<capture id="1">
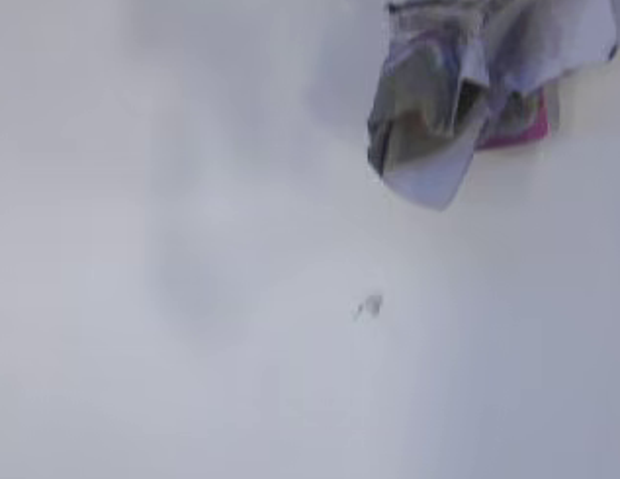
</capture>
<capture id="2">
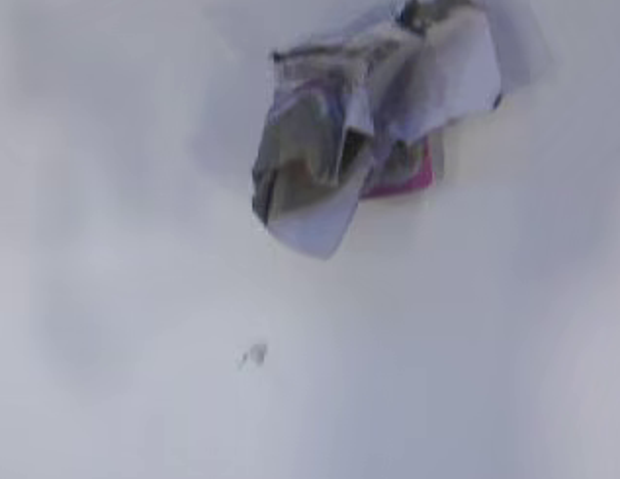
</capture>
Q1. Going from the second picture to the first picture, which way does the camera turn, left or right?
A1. left

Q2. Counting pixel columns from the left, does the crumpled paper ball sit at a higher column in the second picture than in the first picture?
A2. no

